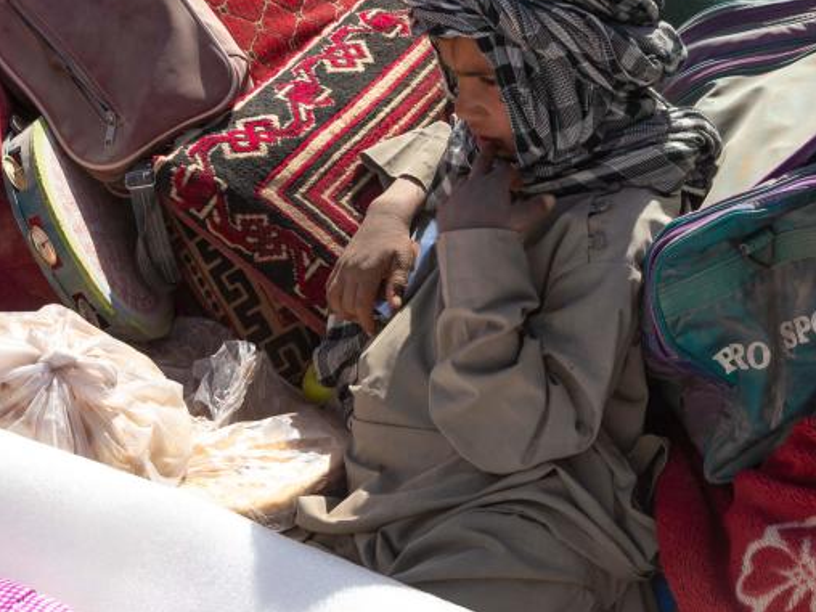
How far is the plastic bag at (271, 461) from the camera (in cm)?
212.5
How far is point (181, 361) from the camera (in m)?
2.502
